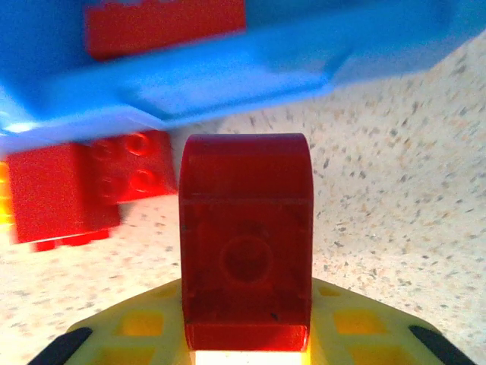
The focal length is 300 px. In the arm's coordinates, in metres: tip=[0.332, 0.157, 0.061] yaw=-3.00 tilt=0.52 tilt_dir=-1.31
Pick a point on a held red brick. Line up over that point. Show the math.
Held red brick: at (244, 252)
Spot straight below the gripper: (248, 296)
Gap right in the image: about 0.000 m
Gap up in the image: about 0.017 m
Image right, in the arm's axes = (cos(yaw), sin(yaw)) = (cos(-3.00), sin(-3.00)) = (-0.990, -0.141)
Image up, in the arm's axes = (-sin(yaw), cos(yaw)) = (0.141, -0.990)
Move = gap right * image right + gap up * image up = 0.000 * (-0.990, -0.141) + 0.017 * (0.141, -0.990) = (0.002, -0.017) m
Goal = tip + move = (0.332, 0.157) + (0.002, -0.017) = (0.334, 0.140) m
Length of the move = sqrt(0.002^2 + (-0.017)^2) = 0.017 m
Lined up before moving (within 0.02 m)? 0.017 < 0.02, so yes
